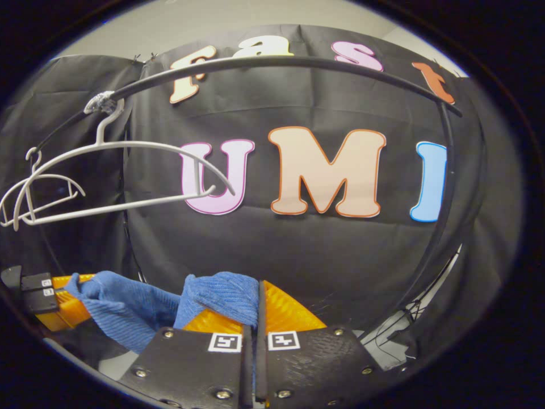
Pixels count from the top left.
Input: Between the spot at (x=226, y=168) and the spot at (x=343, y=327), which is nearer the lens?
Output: The spot at (x=343, y=327).
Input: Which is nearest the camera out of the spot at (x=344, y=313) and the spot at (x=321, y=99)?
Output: The spot at (x=321, y=99).
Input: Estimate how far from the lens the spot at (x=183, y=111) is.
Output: 59.9cm.
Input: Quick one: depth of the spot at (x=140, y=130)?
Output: 63.6cm.
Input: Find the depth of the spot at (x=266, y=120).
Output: 53.3cm.
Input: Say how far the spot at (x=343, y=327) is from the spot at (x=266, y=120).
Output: 60.5cm.
